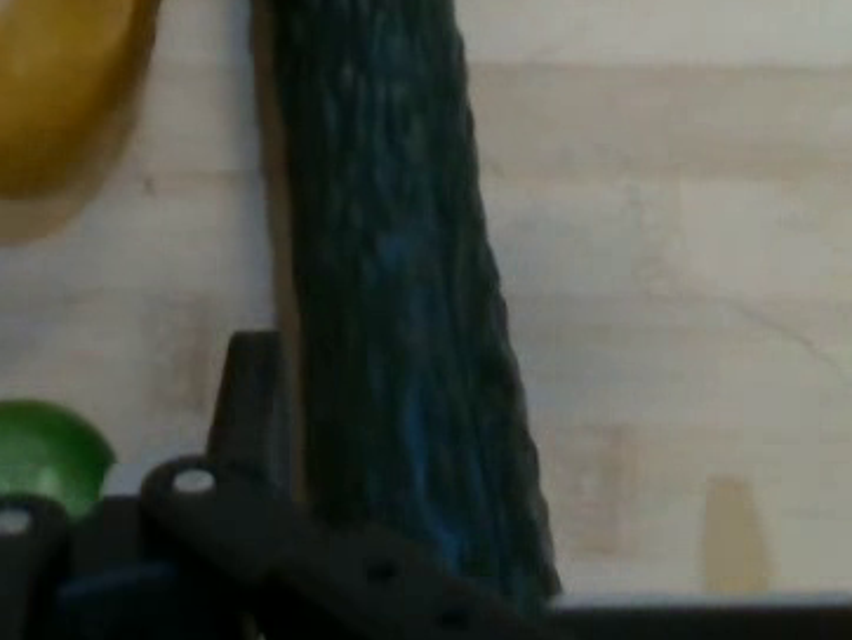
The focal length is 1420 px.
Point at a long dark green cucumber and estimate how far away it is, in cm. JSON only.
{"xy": [415, 412], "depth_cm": 22.5}
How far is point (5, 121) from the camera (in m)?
0.241
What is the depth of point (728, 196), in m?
0.278
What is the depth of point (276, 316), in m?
0.270
